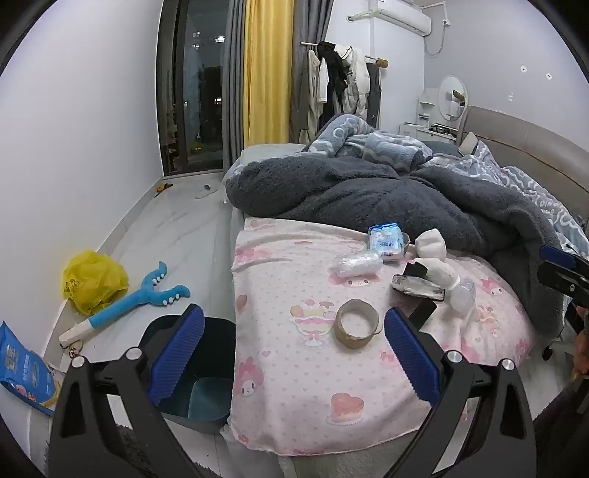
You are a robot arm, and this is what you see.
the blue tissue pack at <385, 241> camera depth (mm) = 335
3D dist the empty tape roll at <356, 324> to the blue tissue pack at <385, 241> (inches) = 6.2
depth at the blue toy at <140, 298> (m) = 0.756
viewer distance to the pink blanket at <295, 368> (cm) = 19.9
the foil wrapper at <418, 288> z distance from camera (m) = 0.213
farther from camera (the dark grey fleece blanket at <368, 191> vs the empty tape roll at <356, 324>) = dark grey fleece blanket
